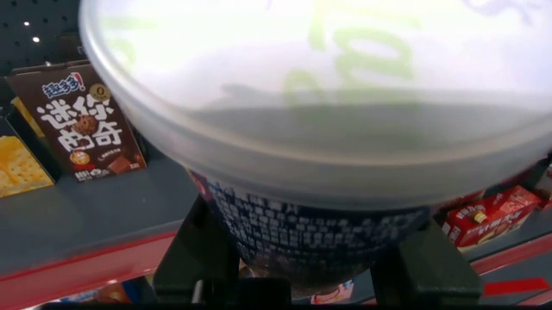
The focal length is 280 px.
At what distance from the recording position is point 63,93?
0.972 ft

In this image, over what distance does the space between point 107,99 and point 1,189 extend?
189mm

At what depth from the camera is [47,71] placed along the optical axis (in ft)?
0.923

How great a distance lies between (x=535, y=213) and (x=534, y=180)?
0.097 m

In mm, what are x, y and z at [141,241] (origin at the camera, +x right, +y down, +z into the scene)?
(-147, 90, 304)

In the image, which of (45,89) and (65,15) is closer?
(45,89)

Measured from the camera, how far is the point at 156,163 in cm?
39.5

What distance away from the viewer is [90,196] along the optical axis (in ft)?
1.150

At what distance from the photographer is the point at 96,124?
0.327 meters

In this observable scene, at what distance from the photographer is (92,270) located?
29.6 centimetres

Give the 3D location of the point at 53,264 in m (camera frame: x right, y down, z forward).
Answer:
(-0.229, 0.109, 0.285)

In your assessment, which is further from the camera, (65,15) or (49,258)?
(65,15)

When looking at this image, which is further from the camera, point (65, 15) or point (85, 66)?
point (65, 15)

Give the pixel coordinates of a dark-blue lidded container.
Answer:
[311, 232]

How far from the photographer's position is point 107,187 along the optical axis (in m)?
0.362

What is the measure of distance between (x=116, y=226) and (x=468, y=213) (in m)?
0.722

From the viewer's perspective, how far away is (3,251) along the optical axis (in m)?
0.296

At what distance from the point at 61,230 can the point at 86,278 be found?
0.210ft
